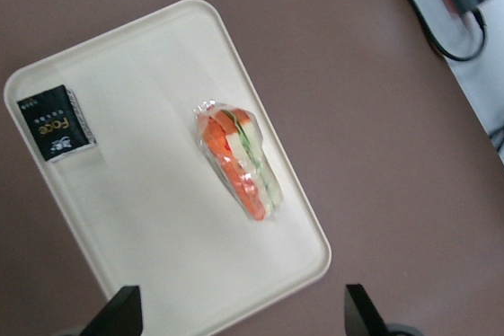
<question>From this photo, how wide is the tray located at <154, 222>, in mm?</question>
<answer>270 mm</answer>
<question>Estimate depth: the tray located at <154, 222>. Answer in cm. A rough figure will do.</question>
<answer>42 cm</answer>
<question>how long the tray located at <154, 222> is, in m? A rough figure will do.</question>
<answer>0.39 m</answer>
